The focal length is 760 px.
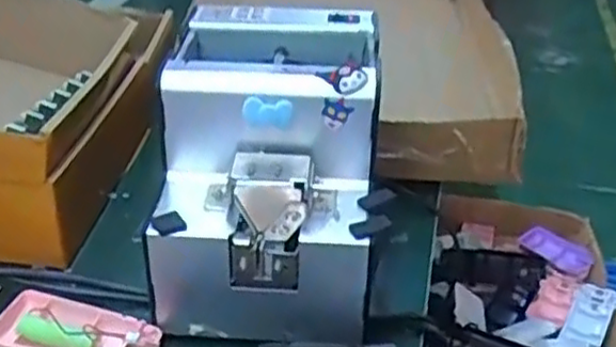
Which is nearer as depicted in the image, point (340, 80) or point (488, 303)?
point (340, 80)

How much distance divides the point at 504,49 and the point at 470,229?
1.227 feet

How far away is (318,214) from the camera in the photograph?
1.388 ft

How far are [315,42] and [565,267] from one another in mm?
654

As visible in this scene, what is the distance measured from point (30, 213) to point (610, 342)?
72.2 cm

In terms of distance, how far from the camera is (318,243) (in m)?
0.40

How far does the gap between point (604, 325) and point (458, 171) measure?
420 millimetres

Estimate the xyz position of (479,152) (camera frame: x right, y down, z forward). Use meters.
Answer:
(0.132, -0.016, 0.586)

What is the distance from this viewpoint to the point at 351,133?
16.96 inches

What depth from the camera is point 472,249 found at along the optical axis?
1.01 m

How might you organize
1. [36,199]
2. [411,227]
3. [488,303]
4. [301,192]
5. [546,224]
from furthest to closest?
1. [546,224]
2. [488,303]
3. [411,227]
4. [36,199]
5. [301,192]

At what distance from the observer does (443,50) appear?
0.85m

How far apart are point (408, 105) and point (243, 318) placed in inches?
21.65

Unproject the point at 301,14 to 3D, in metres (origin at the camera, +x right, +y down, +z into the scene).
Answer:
(-0.004, -0.105, 0.502)

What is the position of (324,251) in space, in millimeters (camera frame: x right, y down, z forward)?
(9, 42, 408)

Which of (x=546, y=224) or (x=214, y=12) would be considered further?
(x=546, y=224)

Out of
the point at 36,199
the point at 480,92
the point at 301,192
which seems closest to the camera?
the point at 301,192

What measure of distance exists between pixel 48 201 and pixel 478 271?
0.66 metres

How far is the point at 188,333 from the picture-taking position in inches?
17.50

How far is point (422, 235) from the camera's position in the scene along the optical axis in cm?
55.5

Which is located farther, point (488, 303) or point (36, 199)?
point (488, 303)

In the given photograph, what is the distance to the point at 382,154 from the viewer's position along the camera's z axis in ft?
1.96

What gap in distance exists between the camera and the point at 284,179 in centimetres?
41.5
